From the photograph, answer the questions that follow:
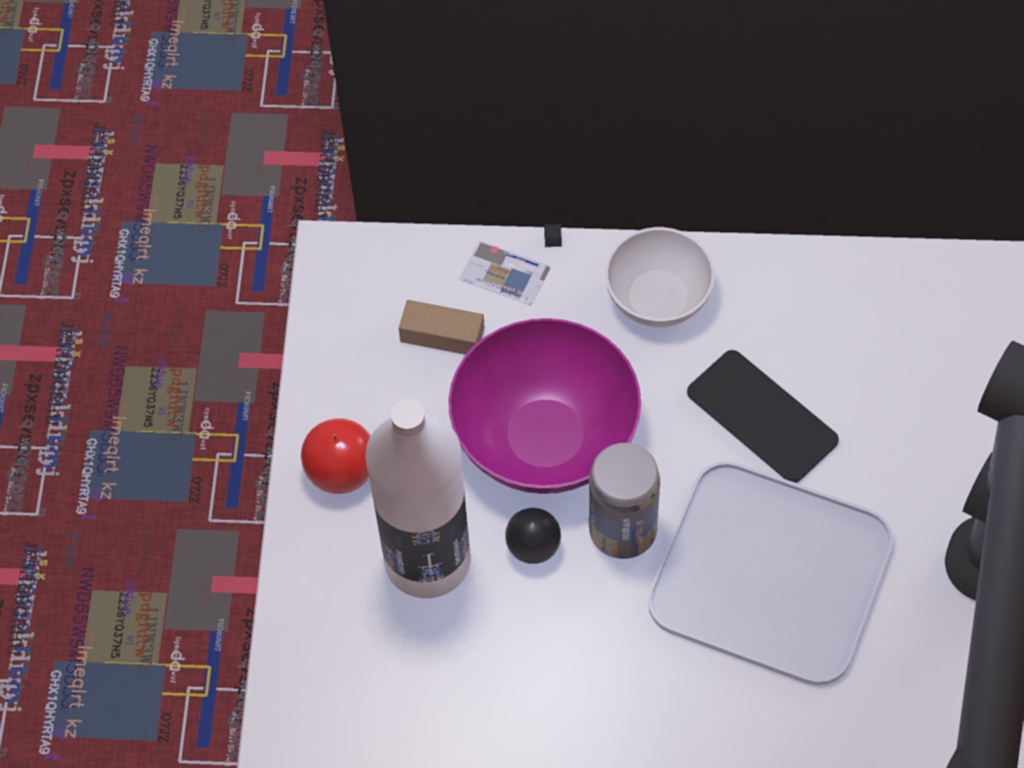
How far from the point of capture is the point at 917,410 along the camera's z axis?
2.453 metres

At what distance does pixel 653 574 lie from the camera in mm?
2371

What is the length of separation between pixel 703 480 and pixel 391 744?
420mm

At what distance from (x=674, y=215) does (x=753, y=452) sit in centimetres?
80.5

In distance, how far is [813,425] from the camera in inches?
95.99

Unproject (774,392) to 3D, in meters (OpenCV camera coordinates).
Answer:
(0.273, 0.009, 2.458)

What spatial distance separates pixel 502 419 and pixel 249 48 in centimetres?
130.1

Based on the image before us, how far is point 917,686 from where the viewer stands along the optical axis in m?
2.306

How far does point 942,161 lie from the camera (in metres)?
3.035

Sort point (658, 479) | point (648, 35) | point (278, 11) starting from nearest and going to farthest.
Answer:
1. point (658, 479)
2. point (648, 35)
3. point (278, 11)

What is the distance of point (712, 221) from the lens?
318.6cm

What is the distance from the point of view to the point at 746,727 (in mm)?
2290

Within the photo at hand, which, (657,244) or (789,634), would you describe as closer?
(789,634)

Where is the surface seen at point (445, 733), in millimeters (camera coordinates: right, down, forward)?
(-65, 340, 2295)

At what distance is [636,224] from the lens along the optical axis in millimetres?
3203

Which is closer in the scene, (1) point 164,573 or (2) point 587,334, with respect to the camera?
(2) point 587,334

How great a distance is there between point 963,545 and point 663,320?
38.5 cm
